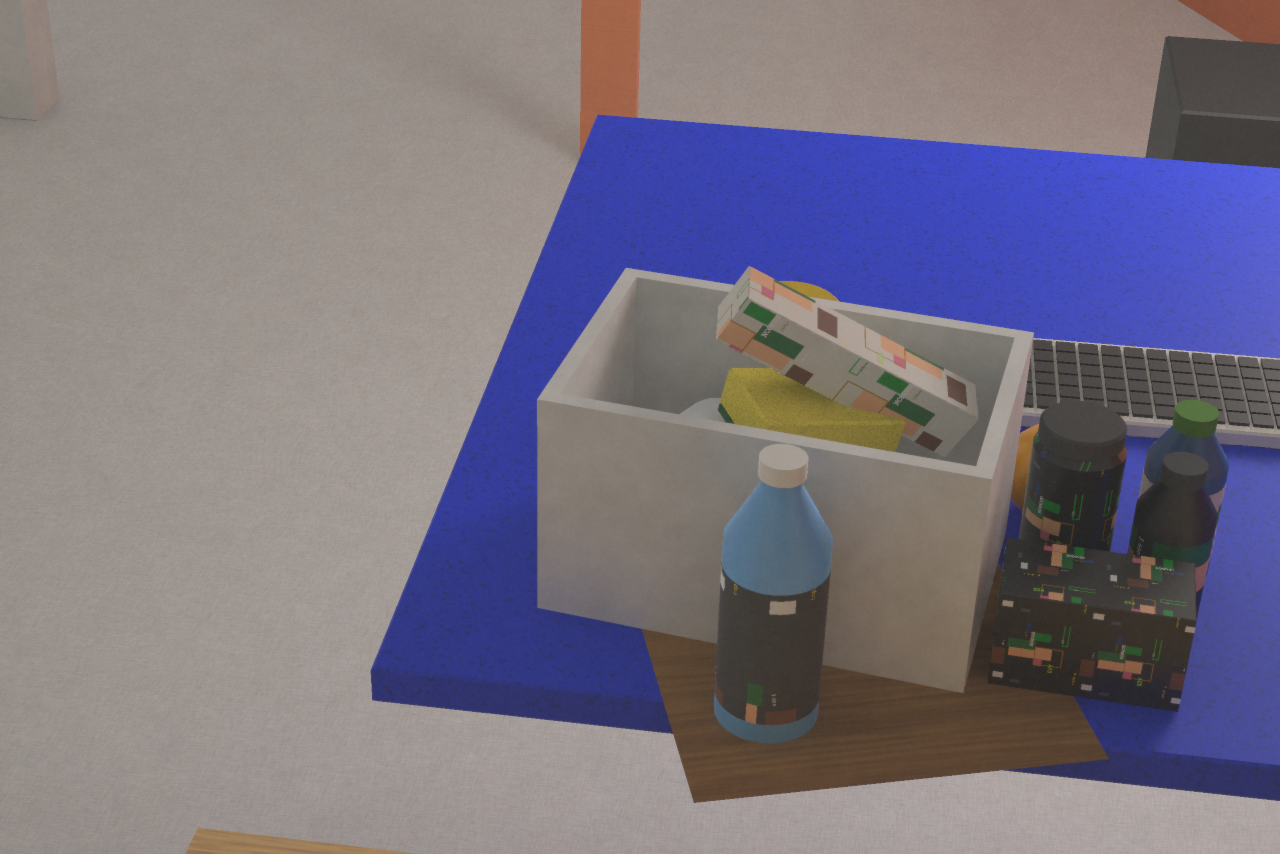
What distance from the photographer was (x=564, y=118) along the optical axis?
433.9cm

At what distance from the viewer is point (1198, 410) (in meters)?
1.452

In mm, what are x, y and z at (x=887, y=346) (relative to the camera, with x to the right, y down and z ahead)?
(170, -55, 1425)

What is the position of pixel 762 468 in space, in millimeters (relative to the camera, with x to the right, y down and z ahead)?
(74, 25, 1260)

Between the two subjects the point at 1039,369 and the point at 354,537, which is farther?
the point at 354,537

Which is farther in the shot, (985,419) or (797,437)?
(985,419)

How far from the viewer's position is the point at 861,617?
1380mm

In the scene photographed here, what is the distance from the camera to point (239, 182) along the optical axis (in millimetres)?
4034

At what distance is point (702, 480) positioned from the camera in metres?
1.362

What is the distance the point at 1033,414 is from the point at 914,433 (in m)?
0.270

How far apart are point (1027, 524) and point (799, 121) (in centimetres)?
299.5

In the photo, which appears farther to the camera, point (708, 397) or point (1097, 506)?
point (708, 397)

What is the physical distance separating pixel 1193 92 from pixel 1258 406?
1.429 meters

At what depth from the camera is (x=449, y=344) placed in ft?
11.513

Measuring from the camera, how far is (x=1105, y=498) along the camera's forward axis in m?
1.412

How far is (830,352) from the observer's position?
4.580ft

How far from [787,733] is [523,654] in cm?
19.4

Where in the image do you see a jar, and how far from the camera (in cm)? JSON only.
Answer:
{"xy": [1075, 476], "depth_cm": 139.9}
